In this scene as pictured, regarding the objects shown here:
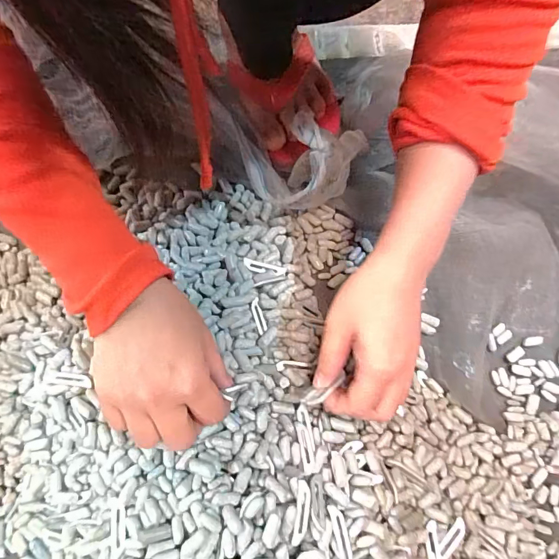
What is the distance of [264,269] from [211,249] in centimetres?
5.4

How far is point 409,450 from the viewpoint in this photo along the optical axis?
32.4cm

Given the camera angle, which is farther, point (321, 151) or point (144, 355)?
point (321, 151)

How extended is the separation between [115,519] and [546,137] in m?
0.51

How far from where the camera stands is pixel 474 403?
357 mm

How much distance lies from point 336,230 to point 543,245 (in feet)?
0.71

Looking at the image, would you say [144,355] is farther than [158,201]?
No

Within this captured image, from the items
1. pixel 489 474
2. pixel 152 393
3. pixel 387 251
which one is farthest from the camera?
pixel 489 474

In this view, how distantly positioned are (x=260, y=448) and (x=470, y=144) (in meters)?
0.25

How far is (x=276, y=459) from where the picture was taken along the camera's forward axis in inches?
11.56

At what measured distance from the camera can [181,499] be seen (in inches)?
10.49

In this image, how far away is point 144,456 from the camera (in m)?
0.29

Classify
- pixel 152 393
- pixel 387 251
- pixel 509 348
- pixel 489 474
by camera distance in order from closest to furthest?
pixel 152 393 → pixel 387 251 → pixel 489 474 → pixel 509 348

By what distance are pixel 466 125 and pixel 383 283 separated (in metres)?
0.11

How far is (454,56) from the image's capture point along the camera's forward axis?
0.854 ft

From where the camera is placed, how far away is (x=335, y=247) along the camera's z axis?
1.370 ft

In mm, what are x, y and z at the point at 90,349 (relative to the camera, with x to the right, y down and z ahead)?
(-158, 59, 327)

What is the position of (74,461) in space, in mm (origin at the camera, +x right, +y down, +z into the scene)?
(-168, 149, 313)

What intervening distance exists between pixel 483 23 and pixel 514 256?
0.23 m

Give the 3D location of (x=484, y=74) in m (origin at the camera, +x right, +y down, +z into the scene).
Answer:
(0.124, -0.123, 0.256)

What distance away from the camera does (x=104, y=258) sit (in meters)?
0.24

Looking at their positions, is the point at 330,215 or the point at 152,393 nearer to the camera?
the point at 152,393

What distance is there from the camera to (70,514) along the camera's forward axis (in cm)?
29.5
